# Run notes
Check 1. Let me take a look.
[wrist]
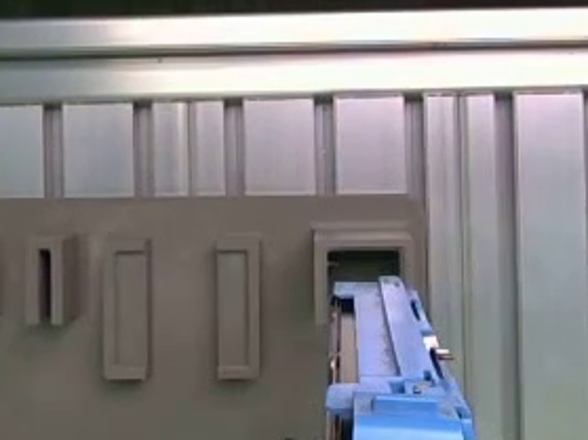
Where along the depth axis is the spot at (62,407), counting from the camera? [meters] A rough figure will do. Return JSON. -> {"value_m": 0.37}
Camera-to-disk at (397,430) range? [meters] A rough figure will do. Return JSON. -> {"value_m": 0.13}
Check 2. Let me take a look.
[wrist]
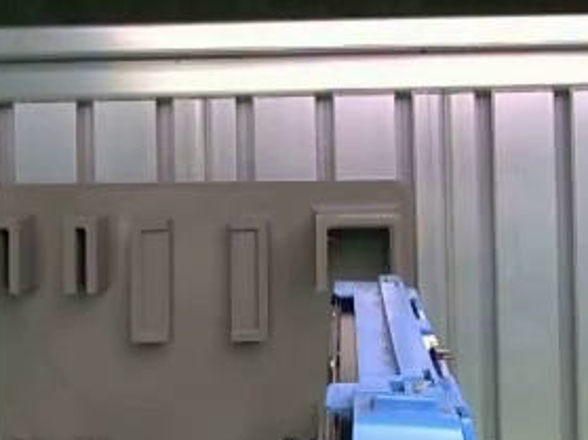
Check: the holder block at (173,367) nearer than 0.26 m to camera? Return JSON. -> {"value": false}
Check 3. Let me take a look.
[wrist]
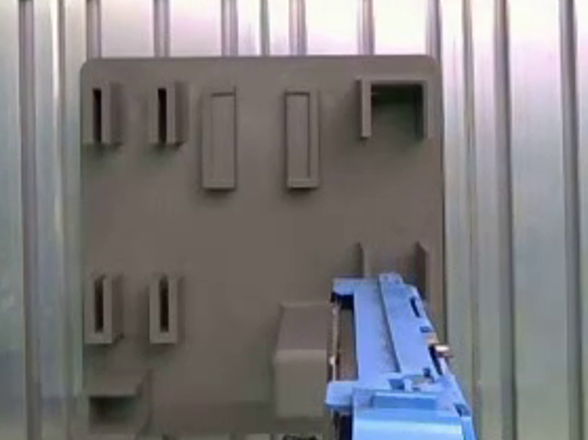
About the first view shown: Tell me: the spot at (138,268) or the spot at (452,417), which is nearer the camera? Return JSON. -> {"value": "spot at (452,417)"}
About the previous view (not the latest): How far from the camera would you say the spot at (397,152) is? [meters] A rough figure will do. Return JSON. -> {"value_m": 0.42}
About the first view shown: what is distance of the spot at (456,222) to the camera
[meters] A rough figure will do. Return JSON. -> {"value_m": 0.37}
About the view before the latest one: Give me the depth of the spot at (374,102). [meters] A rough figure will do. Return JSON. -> {"value_m": 0.41}
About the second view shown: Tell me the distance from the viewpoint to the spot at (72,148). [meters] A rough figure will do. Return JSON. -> {"value_m": 0.42}
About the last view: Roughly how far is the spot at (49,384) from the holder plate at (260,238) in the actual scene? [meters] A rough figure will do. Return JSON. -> {"value_m": 0.15}
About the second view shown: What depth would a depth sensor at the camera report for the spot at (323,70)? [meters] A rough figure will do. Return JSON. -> {"value_m": 0.41}
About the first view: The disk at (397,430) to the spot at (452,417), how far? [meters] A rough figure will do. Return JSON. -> {"value_m": 0.01}
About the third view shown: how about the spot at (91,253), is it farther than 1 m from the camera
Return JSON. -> {"value": false}
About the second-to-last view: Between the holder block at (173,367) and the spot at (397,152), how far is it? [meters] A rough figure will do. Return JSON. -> {"value_m": 0.15}
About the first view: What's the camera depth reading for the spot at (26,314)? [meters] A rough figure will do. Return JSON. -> {"value_m": 0.35}
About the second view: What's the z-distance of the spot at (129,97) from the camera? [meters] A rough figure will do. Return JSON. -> {"value_m": 0.42}
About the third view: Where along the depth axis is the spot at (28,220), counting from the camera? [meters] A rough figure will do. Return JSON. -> {"value_m": 0.50}
